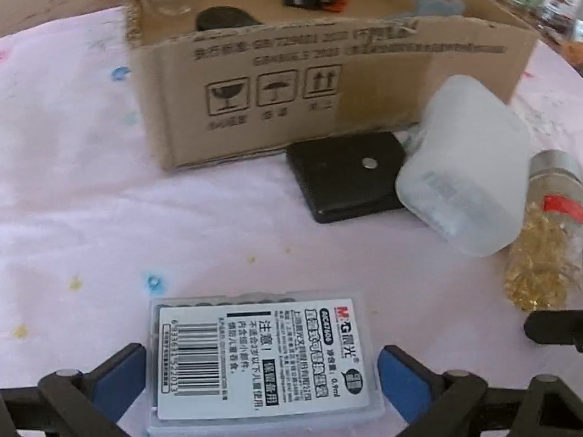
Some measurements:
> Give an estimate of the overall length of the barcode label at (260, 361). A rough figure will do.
8cm
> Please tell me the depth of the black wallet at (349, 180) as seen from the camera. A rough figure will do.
20cm
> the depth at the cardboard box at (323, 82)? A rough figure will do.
19cm
